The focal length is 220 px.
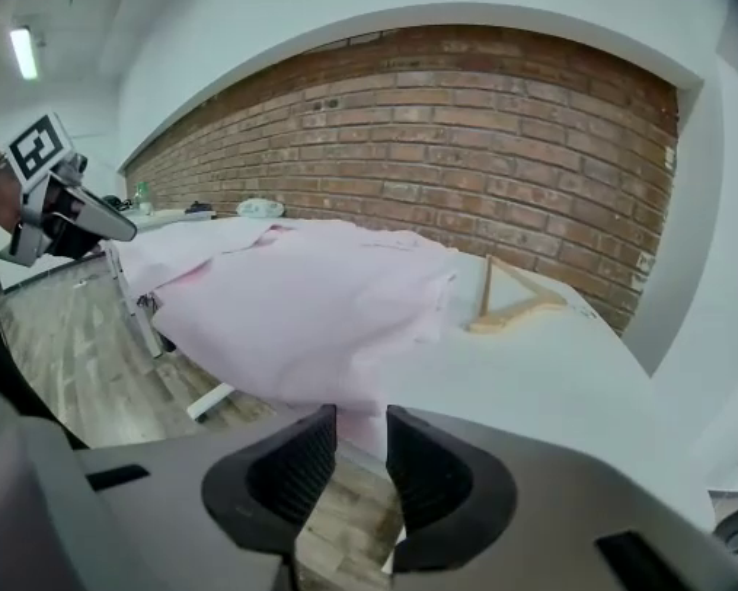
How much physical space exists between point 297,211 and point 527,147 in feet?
2.632

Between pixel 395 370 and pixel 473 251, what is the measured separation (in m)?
0.561

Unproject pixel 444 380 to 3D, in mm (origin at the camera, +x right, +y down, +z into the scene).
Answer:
(55, 61, 149)

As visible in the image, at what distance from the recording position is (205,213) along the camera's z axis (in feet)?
3.458

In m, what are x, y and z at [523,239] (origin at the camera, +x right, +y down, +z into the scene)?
(0.418, -0.153, 0.526)

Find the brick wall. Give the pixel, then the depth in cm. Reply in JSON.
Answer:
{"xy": [469, 146], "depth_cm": 51.0}

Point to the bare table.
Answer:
(571, 364)

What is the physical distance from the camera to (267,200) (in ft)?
2.633

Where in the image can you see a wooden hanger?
[511,306]

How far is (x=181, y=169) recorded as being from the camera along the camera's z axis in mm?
1187

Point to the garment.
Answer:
(307, 303)

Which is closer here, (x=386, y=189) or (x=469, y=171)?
(x=469, y=171)

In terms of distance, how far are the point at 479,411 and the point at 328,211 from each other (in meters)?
0.786

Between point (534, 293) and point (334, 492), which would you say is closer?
point (534, 293)

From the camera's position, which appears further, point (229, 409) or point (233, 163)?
point (233, 163)

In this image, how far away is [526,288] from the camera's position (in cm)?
37.2

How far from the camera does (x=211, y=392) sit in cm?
81.1

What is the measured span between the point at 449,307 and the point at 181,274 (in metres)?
0.340

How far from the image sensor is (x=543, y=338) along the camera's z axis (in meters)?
0.221

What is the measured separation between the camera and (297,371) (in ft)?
0.453

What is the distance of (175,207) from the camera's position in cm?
138.4
